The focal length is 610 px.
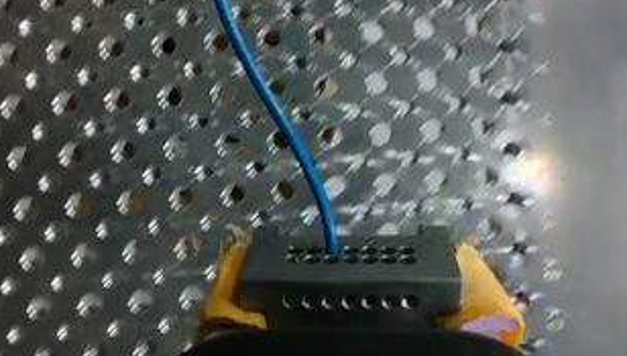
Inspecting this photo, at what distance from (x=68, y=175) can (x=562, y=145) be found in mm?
192

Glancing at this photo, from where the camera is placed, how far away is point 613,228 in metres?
0.237

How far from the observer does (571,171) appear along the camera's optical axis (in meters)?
0.236

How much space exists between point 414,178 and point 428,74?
0.040 metres

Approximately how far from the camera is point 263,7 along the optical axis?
0.235 m

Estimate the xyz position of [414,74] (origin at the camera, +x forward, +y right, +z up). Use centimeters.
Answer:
(23.5, 3.9, 4.0)

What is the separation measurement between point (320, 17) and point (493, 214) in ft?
0.334

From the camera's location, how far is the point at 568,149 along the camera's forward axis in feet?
0.773

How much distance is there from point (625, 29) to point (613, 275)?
96 mm

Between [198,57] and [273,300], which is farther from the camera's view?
[198,57]

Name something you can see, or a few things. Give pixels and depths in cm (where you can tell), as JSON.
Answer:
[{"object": "perforated table", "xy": [60, 125], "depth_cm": 24.1}, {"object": "dark connector", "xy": [349, 289], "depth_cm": 11.2}, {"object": "blue cable", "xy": [257, 82]}]

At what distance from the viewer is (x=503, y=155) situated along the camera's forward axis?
0.236 metres

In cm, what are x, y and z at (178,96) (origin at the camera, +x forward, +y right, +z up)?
(24.1, -5.2, 3.2)

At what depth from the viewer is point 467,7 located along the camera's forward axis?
9.15 inches

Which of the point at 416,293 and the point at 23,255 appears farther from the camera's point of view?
the point at 23,255

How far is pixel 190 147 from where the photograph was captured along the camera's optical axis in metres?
0.240

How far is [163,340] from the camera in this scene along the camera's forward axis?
0.245 m

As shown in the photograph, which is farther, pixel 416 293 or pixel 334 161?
pixel 334 161
